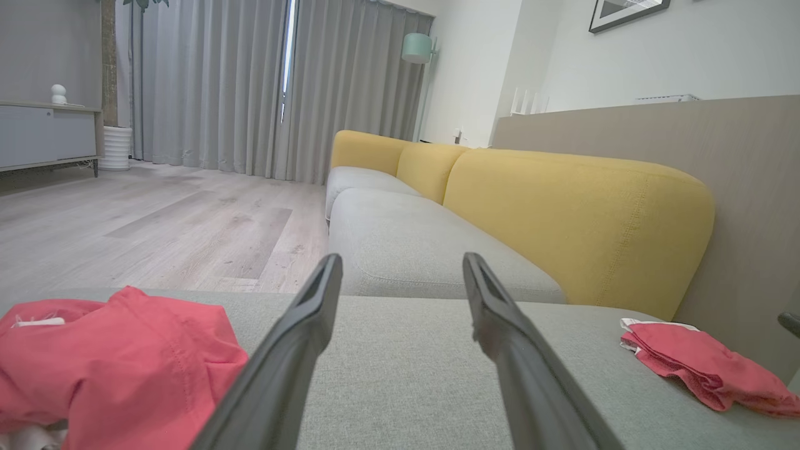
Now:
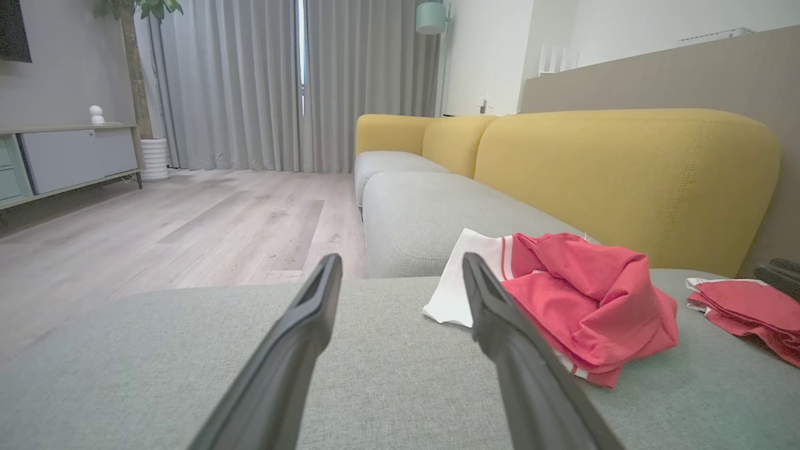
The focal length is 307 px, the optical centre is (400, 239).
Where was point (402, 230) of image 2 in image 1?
[363, 248]
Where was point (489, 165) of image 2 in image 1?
[457, 193]
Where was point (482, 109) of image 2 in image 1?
[457, 139]
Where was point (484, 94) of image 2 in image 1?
[459, 125]
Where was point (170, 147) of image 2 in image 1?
[136, 137]
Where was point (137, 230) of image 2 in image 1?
[84, 220]
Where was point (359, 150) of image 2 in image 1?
[334, 164]
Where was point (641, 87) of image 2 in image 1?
[599, 137]
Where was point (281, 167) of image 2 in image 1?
[252, 172]
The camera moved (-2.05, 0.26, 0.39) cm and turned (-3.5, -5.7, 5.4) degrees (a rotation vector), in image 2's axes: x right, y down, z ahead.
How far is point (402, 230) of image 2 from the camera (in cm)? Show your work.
Same point in image 1: (363, 248)
Lens distortion: small
With the camera's turn undone = (363, 248) rotated by (3.5, 5.7, -5.4) degrees = (394, 231)
Shift in x = 394 − 402 = -8 px, too small to triangulate
Depth by eye ≈ 75.1 cm
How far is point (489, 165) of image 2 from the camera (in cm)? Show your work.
Same point in image 1: (457, 193)
Lens distortion: small
With the camera's turn undone = (457, 193) rotated by (3.5, 5.7, -5.4) degrees = (484, 165)
Shift in x = 484 − 489 = -5 px, too small to triangulate
Depth by eye ≈ 150.9 cm
